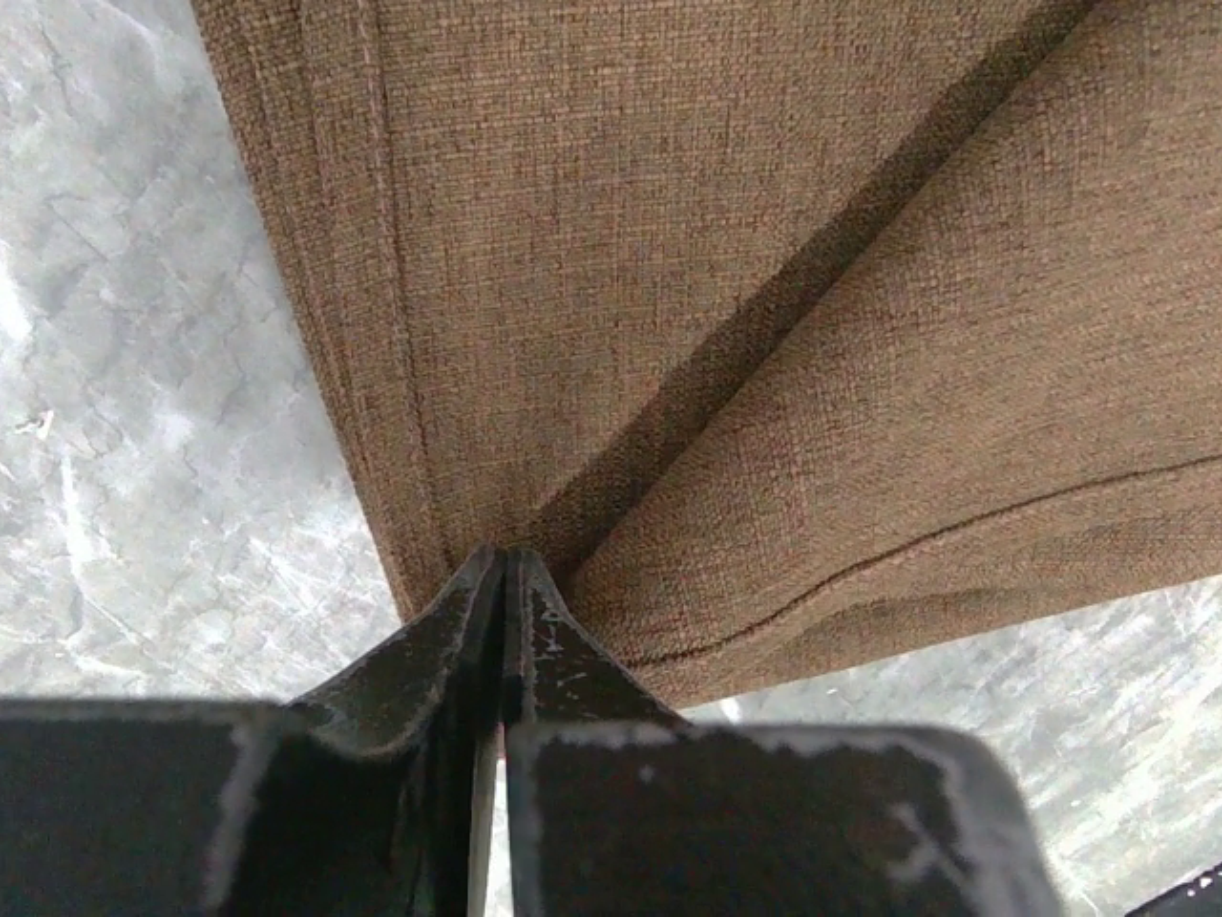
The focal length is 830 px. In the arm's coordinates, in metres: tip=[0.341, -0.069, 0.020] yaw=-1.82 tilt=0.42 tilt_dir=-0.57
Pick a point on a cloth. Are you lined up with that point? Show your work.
Cloth: at (820, 300)
Spot straight below the gripper: (500, 527)
Offset right in the image ~ 0.055 m
Offset up in the image ~ 0.045 m
Image right, in the arm's axes = (cos(yaw), sin(yaw)) = (cos(-1.82), sin(-1.82)) = (-0.247, -0.969)
Image up, in the arm's axes = (-sin(yaw), cos(yaw)) = (0.969, -0.247)
Move = offset right * image right + offset up * image up = 0.055 * (-0.247, -0.969) + 0.045 * (0.969, -0.247) = (0.030, -0.064) m
Target = tip + move = (0.341, -0.069) + (0.030, -0.064) = (0.371, -0.133) m
Length of the move = sqrt(0.030**2 + (-0.064)**2) = 0.071 m
Lined up (within 0.02 m)? 0.071 >= 0.02, so no
